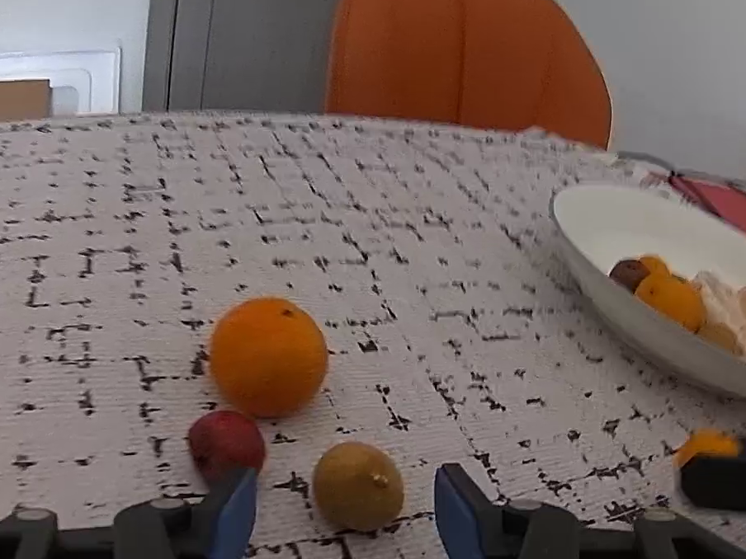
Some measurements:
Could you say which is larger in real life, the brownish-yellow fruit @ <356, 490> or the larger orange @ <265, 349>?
The larger orange.
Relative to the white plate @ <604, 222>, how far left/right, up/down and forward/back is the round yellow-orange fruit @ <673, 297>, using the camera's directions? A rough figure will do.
Right 0.00 meters, then down 0.05 meters, then back 0.08 meters.
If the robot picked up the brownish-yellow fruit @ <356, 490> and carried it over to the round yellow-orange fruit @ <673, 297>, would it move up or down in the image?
Up.
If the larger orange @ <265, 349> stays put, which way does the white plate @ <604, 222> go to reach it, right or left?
Left.
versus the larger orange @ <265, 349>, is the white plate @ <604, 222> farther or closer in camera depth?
Farther.
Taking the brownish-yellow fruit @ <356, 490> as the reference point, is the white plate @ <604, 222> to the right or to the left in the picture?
Right.
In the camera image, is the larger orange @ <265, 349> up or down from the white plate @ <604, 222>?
Down.
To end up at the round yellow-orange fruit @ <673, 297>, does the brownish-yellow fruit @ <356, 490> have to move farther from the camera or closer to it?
Farther.
